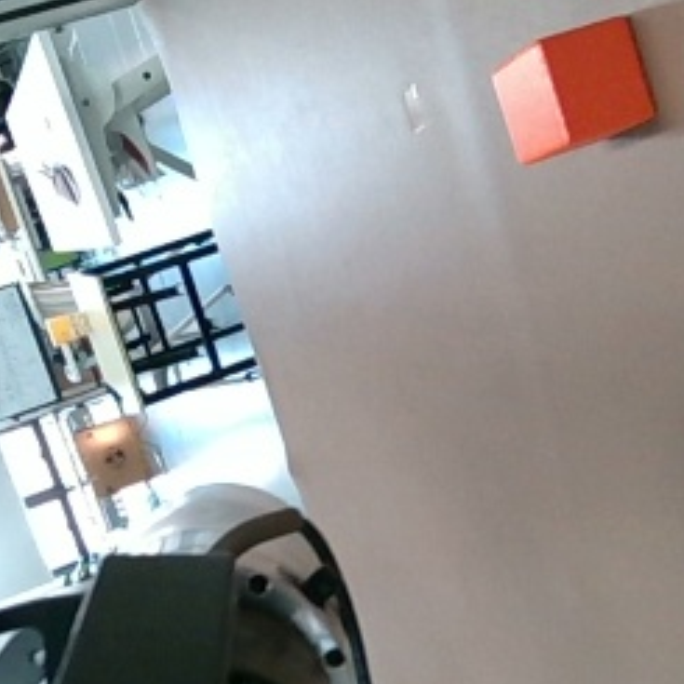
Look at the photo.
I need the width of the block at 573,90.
63 mm.
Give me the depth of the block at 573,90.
476 mm.
